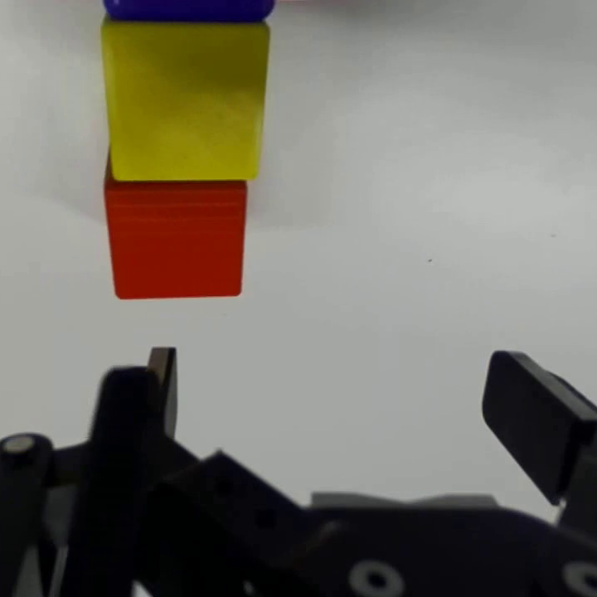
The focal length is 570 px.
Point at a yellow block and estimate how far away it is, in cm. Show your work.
Pixel: (183, 67)
Edges: (106, 99), (264, 99)
Size in pixels = 264 - 106 = 158 px
Physical size ≈ 4.9 cm
Distance = focal length · physical size / size in pixels = 570 · 4.9 / 158 = 17.7 cm
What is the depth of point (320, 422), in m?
0.353
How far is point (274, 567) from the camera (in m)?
0.073
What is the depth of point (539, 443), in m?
0.134
